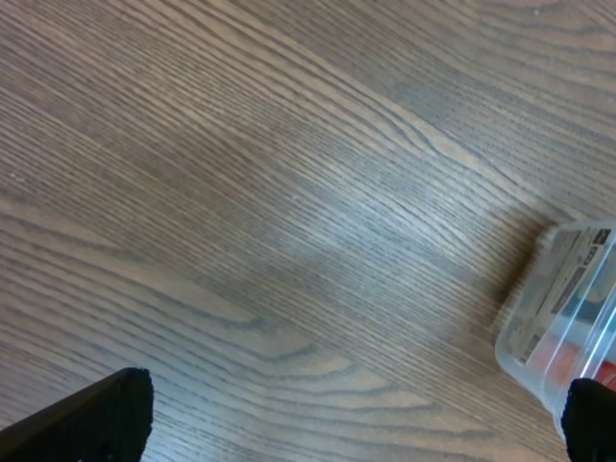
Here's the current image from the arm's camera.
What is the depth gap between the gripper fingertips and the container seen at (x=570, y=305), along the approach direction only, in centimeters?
Approx. 12.1 centimeters
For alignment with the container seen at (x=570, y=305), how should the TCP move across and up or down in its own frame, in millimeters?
115 millimeters right, 60 millimeters down
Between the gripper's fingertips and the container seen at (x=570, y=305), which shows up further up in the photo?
The container seen at (x=570, y=305)
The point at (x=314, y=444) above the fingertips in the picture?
No
